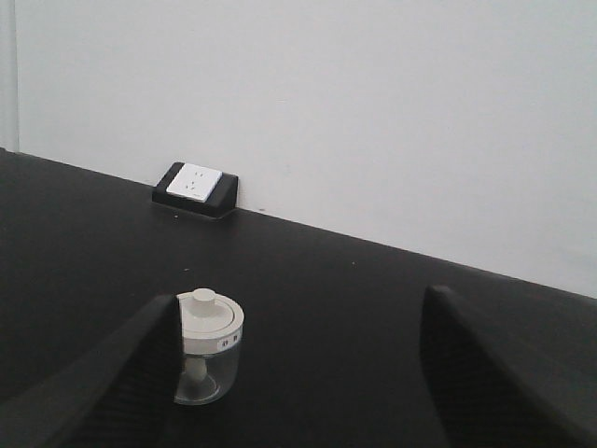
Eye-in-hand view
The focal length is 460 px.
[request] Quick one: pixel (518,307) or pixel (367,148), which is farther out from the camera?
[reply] Probably pixel (367,148).
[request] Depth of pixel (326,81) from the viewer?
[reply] Roughly 0.856 meters from the viewpoint.
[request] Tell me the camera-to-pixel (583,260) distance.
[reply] Pixel (583,260) sits about 0.821 meters away.
